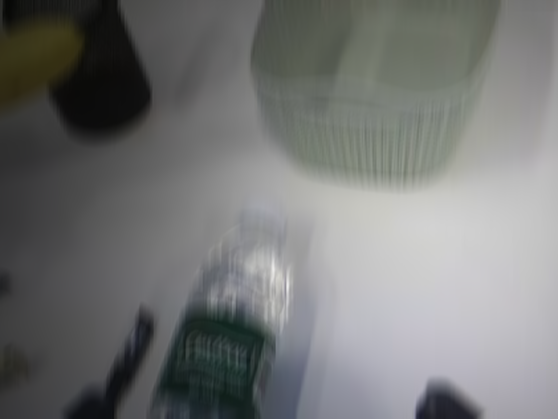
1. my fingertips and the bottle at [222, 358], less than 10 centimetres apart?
no
